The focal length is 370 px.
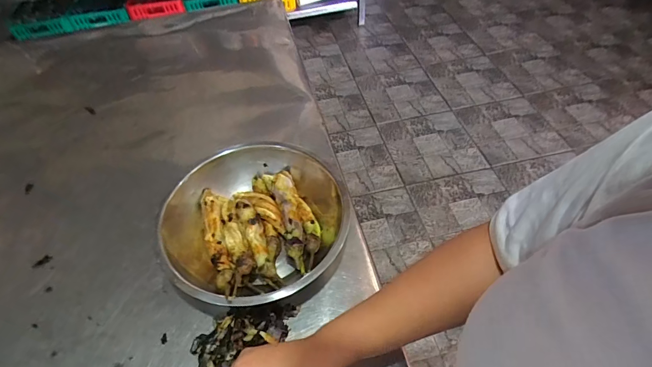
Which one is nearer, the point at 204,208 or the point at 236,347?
the point at 236,347

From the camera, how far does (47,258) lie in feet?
1.754

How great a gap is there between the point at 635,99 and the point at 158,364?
2.552 metres

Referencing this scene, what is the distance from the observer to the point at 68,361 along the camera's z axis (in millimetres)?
436

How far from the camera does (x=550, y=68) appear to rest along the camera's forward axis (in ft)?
7.473

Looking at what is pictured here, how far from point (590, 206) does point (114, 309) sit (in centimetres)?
52.4

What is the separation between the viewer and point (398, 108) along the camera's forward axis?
199.4 cm

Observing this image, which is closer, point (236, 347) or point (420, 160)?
point (236, 347)

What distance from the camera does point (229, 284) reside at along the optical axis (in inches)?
16.95

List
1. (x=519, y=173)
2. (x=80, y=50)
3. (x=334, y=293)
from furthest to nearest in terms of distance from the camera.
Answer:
(x=519, y=173)
(x=80, y=50)
(x=334, y=293)

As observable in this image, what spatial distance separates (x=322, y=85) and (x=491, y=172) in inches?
41.48

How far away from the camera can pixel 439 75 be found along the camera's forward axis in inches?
86.66

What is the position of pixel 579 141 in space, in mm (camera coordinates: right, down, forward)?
(1252, -208, 1806)

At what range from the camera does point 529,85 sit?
214.7 cm

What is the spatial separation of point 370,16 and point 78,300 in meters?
2.695

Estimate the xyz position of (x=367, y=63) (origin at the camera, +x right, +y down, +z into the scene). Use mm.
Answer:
(259, -756, 2294)

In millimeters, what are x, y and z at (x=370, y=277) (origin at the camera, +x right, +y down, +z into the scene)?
(60, 127, 495)

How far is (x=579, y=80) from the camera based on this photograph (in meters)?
2.150

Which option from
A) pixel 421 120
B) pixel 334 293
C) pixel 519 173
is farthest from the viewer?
pixel 421 120

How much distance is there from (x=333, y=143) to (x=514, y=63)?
4.379 feet

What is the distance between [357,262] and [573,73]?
2.345m

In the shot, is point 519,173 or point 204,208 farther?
point 519,173

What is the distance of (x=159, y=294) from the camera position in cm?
48.2
